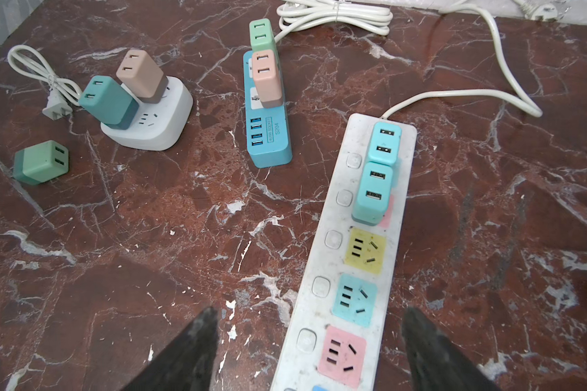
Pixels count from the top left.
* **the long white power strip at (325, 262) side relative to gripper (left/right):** right
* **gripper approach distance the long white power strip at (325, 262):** 10.7 centimeters
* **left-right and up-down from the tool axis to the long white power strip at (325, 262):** 2.0 centimeters right, 7.6 centimeters down
